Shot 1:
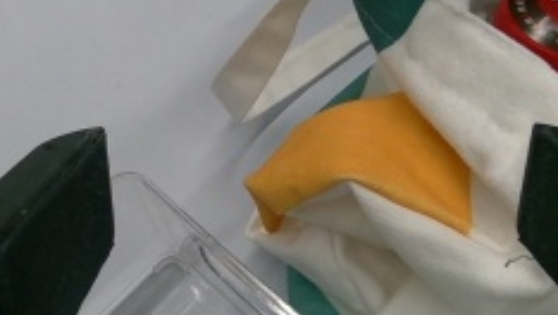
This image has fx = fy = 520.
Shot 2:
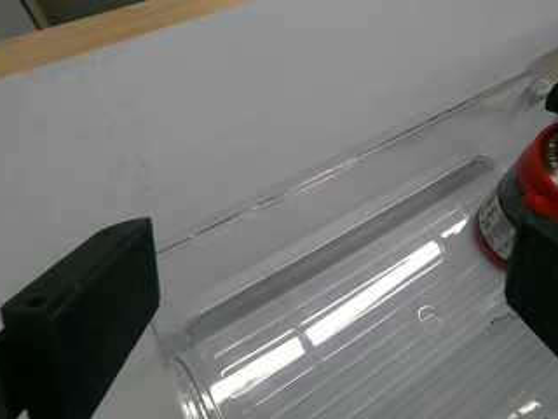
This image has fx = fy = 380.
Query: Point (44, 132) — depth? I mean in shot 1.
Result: The camera is 30.0 cm from point (44, 132).
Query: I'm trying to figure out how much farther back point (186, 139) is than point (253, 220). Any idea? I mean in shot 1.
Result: Looks like 5.5 cm.
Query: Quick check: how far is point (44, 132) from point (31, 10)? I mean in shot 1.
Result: ~11.6 cm
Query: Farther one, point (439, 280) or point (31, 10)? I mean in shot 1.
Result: Point (31, 10) is the farther one.
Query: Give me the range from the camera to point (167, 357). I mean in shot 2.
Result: 21.1 cm, roughly.
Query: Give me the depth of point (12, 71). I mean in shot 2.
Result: Somewhere near 37.5 cm.
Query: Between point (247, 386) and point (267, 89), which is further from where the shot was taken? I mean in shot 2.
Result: I think point (267, 89).
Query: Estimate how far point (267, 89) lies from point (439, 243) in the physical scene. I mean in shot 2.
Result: I'd say 19.2 cm.
